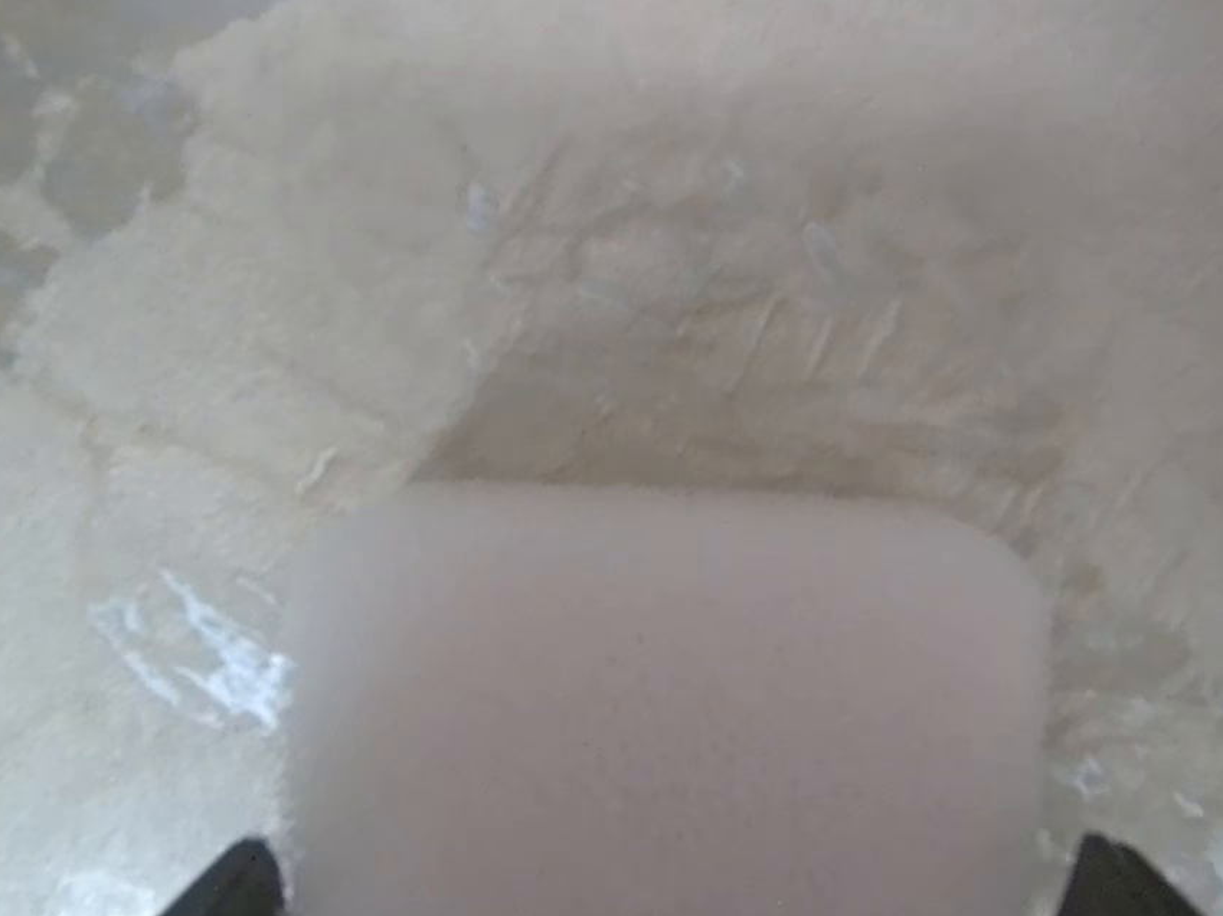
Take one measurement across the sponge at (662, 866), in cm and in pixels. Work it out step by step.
Actual span ~ 7.1 cm
Endpoints: (288, 863), (1036, 869)
Apparent span = sqrt((1036 - 288)**2 + (869 - 863)**2) = 748 px
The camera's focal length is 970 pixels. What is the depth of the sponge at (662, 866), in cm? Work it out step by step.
Distance from the camera = focal length * actual span / apparent span = 970 * 7.1 / 748 = 9.2 cm
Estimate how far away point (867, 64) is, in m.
0.11
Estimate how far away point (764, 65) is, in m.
0.11
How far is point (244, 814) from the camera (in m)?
0.12
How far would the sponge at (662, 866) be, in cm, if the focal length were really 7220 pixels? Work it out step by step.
Distance from the camera = focal length * actual span / apparent span = 7220 * 7.1 / 748 = 68.5 cm
